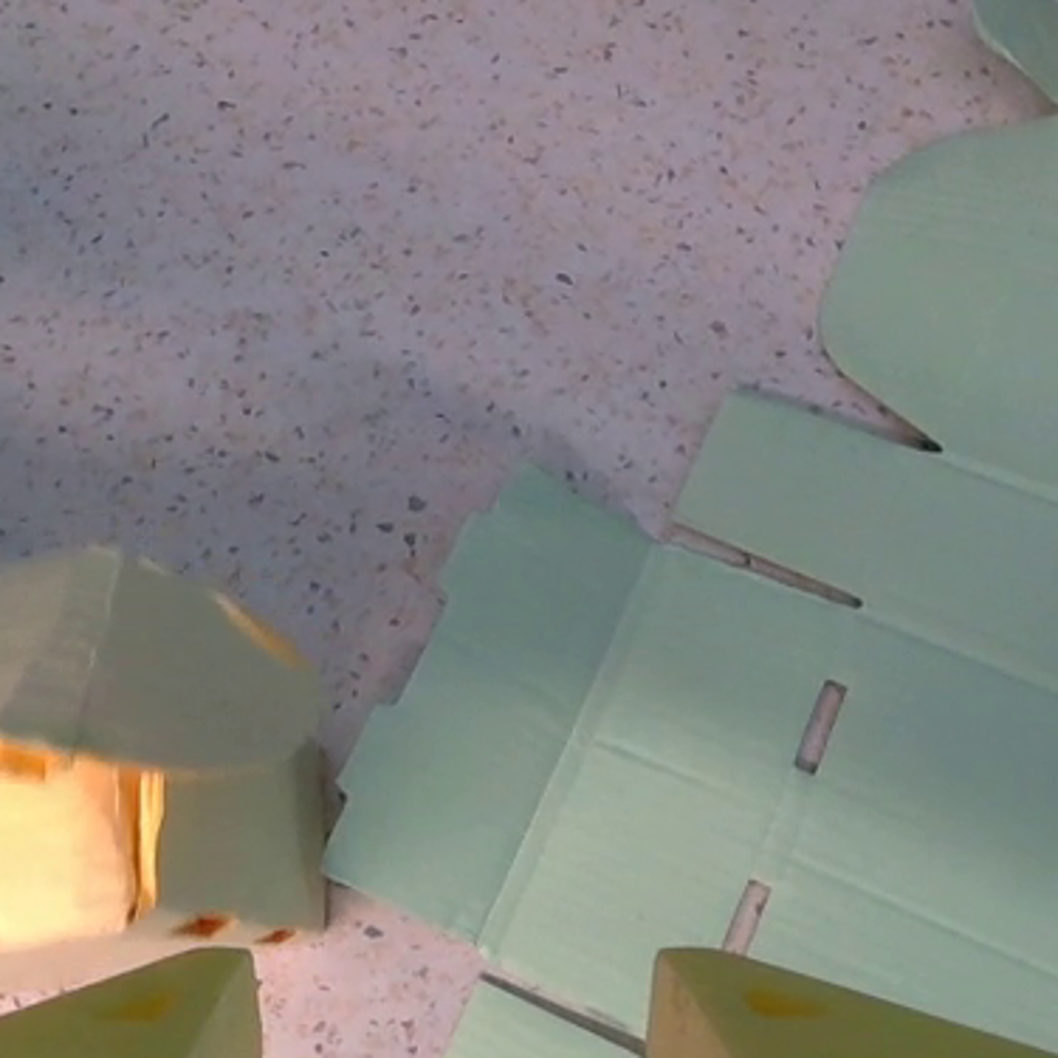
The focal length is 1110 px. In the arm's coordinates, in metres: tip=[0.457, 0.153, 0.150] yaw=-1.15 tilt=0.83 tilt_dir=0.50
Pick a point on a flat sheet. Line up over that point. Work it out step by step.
Flat sheet: pixel (997, 667)
Where the gripper would land: (504, 1013)
Error right in the image ~ 0.105 m
Error up in the image ~ 0.067 m
Image right, in the arm's axes = (cos(yaw), sin(yaw)) = (cos(-1.15), sin(-1.15)) = (0.408, -0.913)
Image up, in the arm's axes = (-sin(yaw), cos(yaw)) = (0.913, 0.408)
Move = error right * image right + error up * image up = 0.105 * (0.408, -0.913) + 0.067 * (0.913, 0.408) = (0.104, -0.069) m
New position = tip + move = (0.457, 0.153) + (0.104, -0.069) = (0.561, 0.084) m
Length of the move = sqrt(0.104**2 + (-0.069)**2) = 0.125 m
Already lined up (within 0.02 m)? 0.125 >= 0.02, so no
